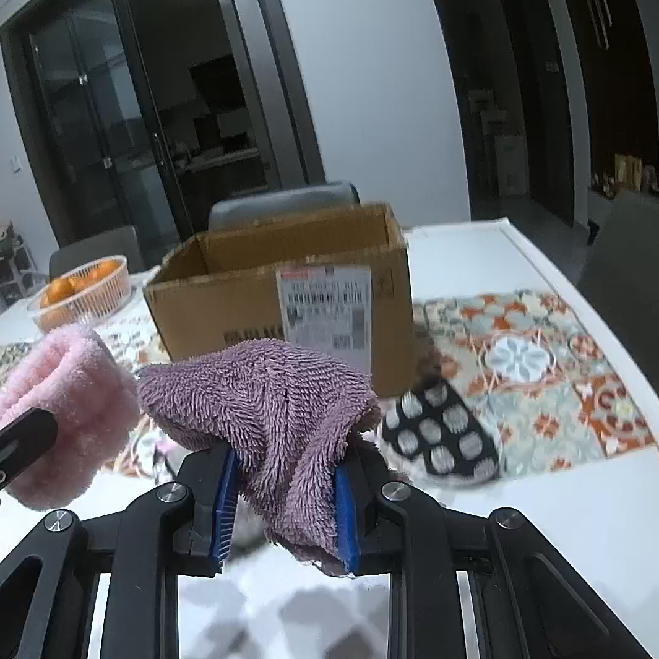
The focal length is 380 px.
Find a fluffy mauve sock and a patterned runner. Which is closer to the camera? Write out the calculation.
Fluffy mauve sock: pixel (276, 413), depth ≈ 10.7 cm
Patterned runner: pixel (542, 382), depth ≈ 30.2 cm
Comparison: 10.7 < 30.2
Answer: fluffy mauve sock
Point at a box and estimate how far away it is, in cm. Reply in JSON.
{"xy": [226, 296], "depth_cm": 31.3}
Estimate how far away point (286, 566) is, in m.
0.23
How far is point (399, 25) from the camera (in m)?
1.07
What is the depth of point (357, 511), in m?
0.08
